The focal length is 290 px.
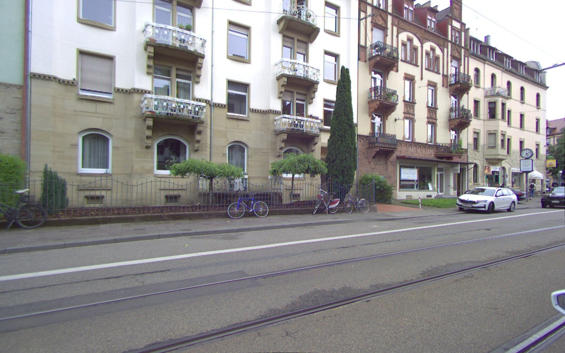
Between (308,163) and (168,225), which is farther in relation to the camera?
(308,163)

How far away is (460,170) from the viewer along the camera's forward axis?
31.5 m

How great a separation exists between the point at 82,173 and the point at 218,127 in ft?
23.6

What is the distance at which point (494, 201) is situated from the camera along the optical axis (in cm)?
1734

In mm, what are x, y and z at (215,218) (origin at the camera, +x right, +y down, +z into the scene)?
(-2388, 1339, 10047)

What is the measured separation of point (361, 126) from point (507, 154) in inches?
1015

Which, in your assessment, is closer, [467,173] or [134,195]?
[134,195]

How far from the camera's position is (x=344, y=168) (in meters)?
15.0

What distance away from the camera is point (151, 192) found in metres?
15.0

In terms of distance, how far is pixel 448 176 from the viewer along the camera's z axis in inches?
1174

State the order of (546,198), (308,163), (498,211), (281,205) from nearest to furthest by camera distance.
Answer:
(281,205)
(308,163)
(498,211)
(546,198)

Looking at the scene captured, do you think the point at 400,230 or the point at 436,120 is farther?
the point at 436,120

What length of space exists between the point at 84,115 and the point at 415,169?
31.2m

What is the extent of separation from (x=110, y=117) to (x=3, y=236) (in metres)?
9.00

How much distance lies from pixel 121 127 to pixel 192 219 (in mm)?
8036

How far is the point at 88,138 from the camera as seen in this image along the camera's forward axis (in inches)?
574

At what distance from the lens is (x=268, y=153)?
1866cm

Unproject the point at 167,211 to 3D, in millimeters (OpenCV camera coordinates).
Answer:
(-4076, 1110, 10115)

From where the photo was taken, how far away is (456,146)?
29725 mm

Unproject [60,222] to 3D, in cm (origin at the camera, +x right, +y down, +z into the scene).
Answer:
(-650, 122, 841)

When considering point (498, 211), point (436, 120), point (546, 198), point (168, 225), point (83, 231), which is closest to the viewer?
point (83, 231)

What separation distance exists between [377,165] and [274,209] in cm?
1475

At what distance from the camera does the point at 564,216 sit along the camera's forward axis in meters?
13.1
